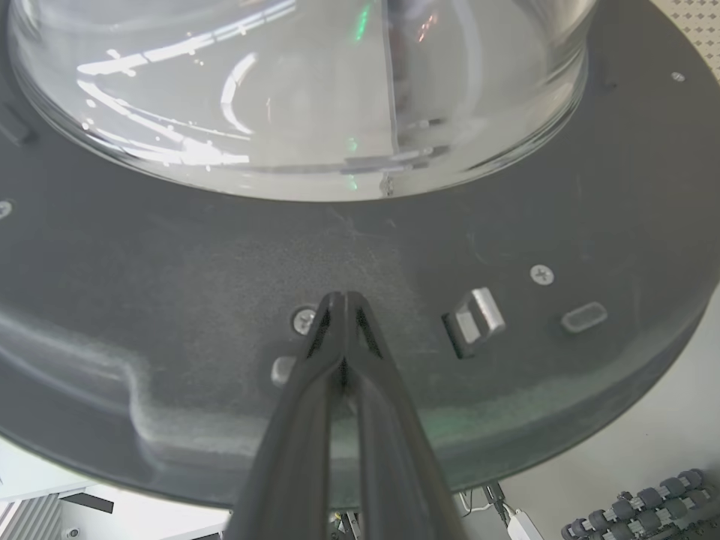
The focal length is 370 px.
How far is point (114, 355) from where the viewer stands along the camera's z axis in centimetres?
10.6

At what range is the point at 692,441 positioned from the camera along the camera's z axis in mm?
469

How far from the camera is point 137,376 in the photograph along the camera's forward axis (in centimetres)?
10.5

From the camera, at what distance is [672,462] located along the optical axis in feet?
1.621

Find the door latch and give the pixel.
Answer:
(473, 319)

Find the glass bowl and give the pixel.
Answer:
[301, 74]

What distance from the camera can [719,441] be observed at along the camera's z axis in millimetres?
438
